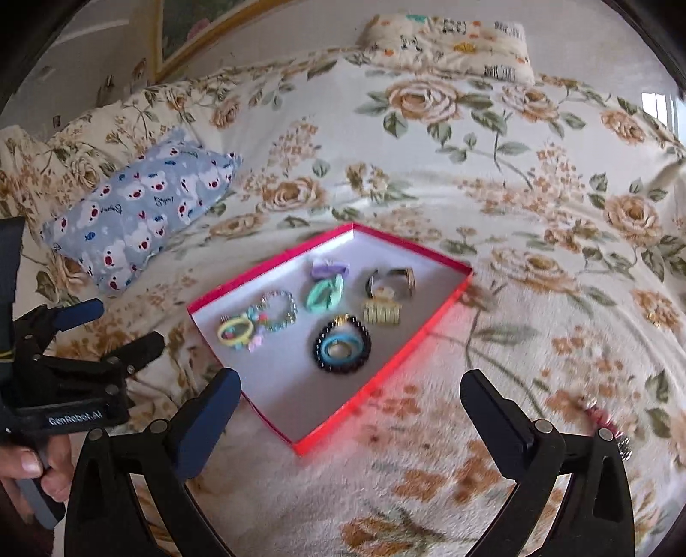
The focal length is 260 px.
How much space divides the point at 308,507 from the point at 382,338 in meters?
0.17

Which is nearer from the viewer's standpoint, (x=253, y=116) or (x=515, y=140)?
(x=515, y=140)

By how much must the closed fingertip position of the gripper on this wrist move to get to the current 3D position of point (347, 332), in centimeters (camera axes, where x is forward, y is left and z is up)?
(13.6, 0.1, -0.3)

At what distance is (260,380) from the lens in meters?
0.22

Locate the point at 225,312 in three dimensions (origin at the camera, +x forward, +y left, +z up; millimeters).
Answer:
(298, 150, -23)

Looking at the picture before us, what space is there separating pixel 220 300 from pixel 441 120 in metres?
0.56

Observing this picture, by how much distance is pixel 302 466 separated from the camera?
0.516 ft

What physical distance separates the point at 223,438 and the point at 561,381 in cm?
30.7

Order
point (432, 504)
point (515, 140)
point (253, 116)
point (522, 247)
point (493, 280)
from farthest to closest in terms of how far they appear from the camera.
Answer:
point (253, 116)
point (515, 140)
point (522, 247)
point (493, 280)
point (432, 504)

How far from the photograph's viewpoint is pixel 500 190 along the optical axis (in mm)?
475

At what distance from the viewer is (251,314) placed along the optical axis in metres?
0.28

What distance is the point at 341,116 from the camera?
20.71 inches

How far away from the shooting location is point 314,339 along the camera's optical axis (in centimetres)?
26.1

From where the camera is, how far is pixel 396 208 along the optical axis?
52.7cm

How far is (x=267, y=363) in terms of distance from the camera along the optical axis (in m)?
0.24

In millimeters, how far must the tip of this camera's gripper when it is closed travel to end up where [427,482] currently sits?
102

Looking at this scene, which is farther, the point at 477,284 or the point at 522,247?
the point at 522,247

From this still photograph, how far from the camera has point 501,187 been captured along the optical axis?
470 mm

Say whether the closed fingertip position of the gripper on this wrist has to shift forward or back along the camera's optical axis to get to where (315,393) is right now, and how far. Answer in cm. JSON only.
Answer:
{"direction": "forward", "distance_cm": 8.1}

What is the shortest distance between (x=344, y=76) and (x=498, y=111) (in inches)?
14.72

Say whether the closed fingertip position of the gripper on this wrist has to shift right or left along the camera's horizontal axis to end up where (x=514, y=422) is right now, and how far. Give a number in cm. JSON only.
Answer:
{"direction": "right", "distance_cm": 5.2}

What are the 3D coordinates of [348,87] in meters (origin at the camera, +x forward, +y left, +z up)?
(0.492, 0.000, 0.496)

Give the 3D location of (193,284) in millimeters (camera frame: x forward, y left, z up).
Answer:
(394, 264, 15)

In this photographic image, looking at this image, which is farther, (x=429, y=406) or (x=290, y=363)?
(x=290, y=363)

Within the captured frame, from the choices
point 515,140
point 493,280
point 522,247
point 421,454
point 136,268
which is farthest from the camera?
point 136,268

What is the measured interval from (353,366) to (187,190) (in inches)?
25.63

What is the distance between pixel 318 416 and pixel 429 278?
0.22 metres
